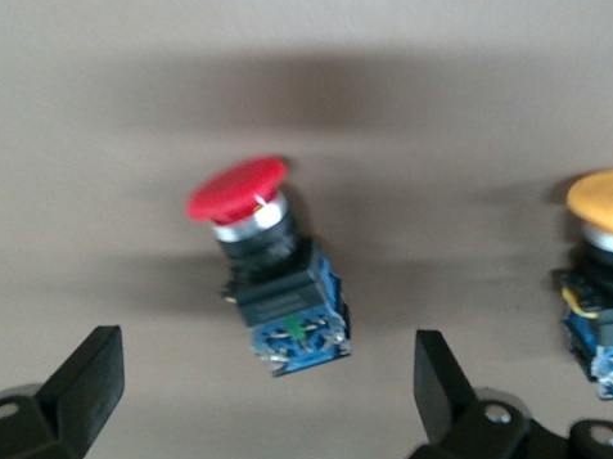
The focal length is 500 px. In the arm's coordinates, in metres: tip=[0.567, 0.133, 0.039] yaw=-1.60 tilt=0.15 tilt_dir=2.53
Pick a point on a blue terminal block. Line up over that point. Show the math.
Blue terminal block: pixel (284, 291)
Where the gripper would land: (280, 311)
Offset right in the picture ≈ 0.002 m
Offset up in the picture ≈ 0.008 m
Picture right, in the arm's axes = (cos(yaw), sin(yaw)) = (cos(-1.60), sin(-1.60)) = (-0.029, -1.000)
Picture up, in the arm's axes = (-sin(yaw), cos(yaw)) = (1.000, -0.029)
Move = offset right × picture right + offset up × picture up = 0.002 × (-0.029, -1.000) + 0.008 × (1.000, -0.029) = (0.008, -0.002) m
Target = tip + move = (0.567, 0.133) + (0.008, -0.002) = (0.575, 0.131) m
Distance to move = √(0.008² + (-0.002)²) = 0.008 m
Already lined up (within 0.02 m)? 0.008 < 0.02, so yes
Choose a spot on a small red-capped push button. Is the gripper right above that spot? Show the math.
Small red-capped push button: pixel (224, 201)
Where the gripper would land: (280, 311)
Offset right in the picture ≈ -0.018 m
Offset up in the picture ≈ 0.042 m
Picture right, in the arm's axes = (cos(yaw), sin(yaw)) = (cos(-1.60), sin(-1.60)) = (-0.029, -1.000)
Picture up, in the arm's axes = (-sin(yaw), cos(yaw)) = (1.000, -0.029)
Move = offset right × picture right + offset up × picture up = -0.018 × (-0.029, -1.000) + 0.042 × (1.000, -0.029) = (0.043, 0.017) m
Target = tip + move = (0.567, 0.133) + (0.043, 0.017) = (0.610, 0.150) m
Distance to move = √(0.043² + 0.017²) = 0.046 m
Lined up (within 0.02 m)? 0.046 ≥ 0.02, so no
